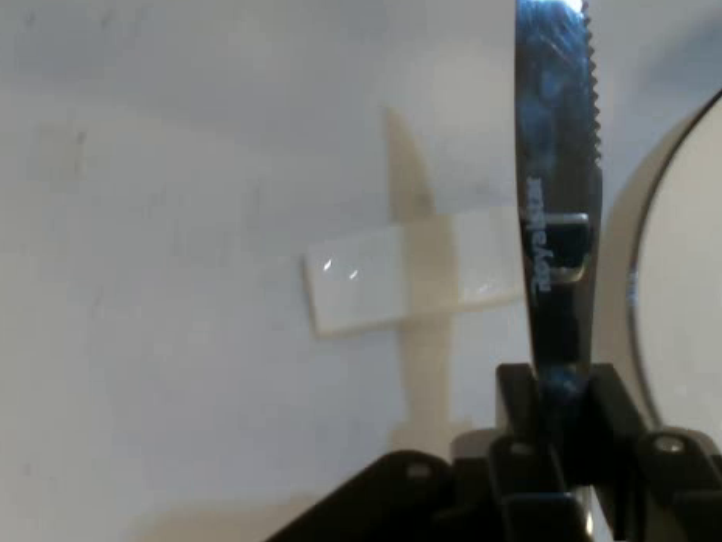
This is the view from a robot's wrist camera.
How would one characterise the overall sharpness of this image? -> Soft and somewhat blurry
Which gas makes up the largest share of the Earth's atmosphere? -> Nitrogen makes up the largest share of the Earth's atmosphere.
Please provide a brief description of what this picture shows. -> A black gripper holds a shiny metal knife with a serrated edge above a pale surface, on which lie a white rectangular piece and, at the right, part of a round, dark-rimmed white object.
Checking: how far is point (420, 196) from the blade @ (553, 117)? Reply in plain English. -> It's about 6.6 inches.
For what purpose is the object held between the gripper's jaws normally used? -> It is normally used for cutting food.
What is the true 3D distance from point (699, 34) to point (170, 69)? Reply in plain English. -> Somewhere around 7.3 inches.
